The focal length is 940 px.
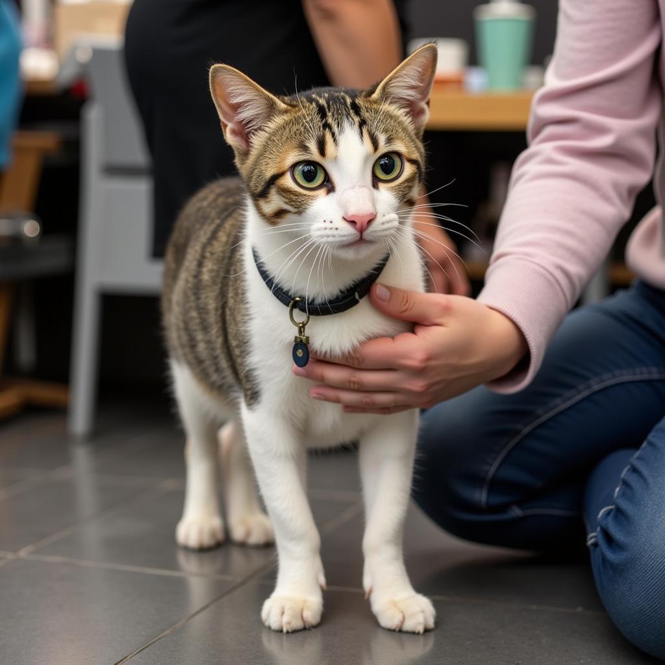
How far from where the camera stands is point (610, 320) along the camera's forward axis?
1532mm

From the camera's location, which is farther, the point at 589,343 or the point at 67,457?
the point at 67,457

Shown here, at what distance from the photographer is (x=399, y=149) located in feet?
3.78

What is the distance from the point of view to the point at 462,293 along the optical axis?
1.61m

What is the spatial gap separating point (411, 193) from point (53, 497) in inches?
48.6

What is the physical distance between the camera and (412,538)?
1.69 metres

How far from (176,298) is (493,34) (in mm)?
1141

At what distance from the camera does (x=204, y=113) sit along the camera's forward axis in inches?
74.4

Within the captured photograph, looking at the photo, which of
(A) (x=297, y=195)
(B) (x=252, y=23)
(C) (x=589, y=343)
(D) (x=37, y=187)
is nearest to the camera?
(A) (x=297, y=195)

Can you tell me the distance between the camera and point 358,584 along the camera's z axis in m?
1.44

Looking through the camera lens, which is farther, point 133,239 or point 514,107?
point 133,239

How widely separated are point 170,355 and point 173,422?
1118 mm

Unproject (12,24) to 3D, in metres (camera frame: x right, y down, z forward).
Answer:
(-0.95, -0.91, 2.78)

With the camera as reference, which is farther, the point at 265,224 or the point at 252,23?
the point at 252,23

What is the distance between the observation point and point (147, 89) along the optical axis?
74.6 inches

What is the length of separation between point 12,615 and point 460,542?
76 centimetres

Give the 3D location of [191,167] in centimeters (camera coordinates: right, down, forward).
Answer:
(-30, -35, 197)

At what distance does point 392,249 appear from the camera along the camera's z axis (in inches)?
47.3

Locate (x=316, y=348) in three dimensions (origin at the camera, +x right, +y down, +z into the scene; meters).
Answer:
(-0.02, 0.02, 1.20)

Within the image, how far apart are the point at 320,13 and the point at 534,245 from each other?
63cm

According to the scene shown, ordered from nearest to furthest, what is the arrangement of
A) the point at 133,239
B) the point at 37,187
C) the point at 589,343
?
the point at 589,343 < the point at 133,239 < the point at 37,187

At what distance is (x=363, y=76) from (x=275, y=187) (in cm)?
61

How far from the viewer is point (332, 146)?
1.10m
